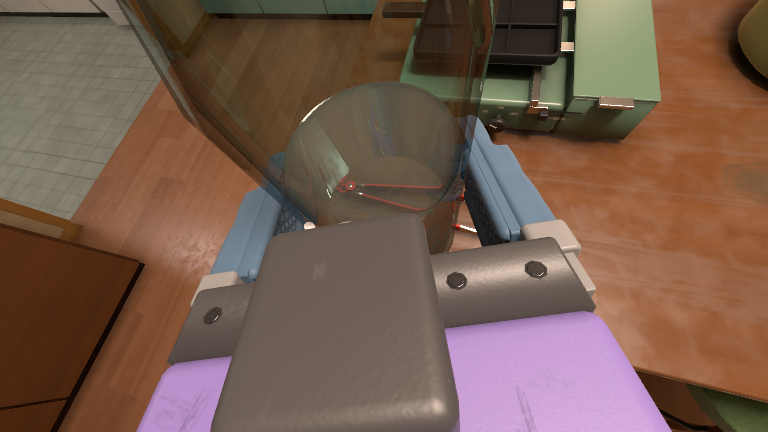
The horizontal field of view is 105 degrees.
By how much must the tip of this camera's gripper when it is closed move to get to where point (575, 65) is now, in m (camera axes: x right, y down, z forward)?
(0.269, -0.178, 0.256)

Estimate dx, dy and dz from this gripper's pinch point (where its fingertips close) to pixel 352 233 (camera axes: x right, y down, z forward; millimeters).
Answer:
(-2, 34, -100)

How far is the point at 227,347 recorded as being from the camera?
0.068m

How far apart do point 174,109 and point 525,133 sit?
196.6 centimetres

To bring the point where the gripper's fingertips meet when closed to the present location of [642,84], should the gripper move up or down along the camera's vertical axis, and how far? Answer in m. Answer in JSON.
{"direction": "up", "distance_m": 0.139}

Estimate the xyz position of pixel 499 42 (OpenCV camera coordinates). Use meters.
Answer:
(0.168, -0.253, 0.433)

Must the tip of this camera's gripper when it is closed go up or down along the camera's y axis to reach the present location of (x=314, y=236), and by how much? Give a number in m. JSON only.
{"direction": "down", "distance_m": 0.034}

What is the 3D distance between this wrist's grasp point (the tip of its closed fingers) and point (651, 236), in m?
0.437

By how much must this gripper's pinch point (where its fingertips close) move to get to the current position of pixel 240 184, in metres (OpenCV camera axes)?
(-0.692, -0.123, 1.287)

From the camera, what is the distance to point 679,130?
44.5 cm

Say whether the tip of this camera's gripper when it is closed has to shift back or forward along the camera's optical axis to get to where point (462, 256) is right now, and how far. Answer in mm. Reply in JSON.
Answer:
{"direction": "back", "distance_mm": 82}

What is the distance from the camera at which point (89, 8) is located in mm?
2117

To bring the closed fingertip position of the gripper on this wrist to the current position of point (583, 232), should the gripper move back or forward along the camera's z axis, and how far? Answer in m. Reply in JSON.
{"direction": "forward", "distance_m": 0.256}

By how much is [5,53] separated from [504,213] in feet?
12.682

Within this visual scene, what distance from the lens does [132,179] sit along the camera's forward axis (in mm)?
1569

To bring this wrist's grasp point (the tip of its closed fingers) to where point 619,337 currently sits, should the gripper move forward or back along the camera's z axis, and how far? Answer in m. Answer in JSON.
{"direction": "forward", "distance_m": 0.204}

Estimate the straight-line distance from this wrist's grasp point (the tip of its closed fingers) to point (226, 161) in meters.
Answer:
1.593

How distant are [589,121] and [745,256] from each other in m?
0.249

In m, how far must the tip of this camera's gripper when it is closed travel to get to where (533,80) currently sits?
0.380

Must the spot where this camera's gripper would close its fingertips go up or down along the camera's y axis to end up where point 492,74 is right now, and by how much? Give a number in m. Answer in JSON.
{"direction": "up", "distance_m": 0.187}
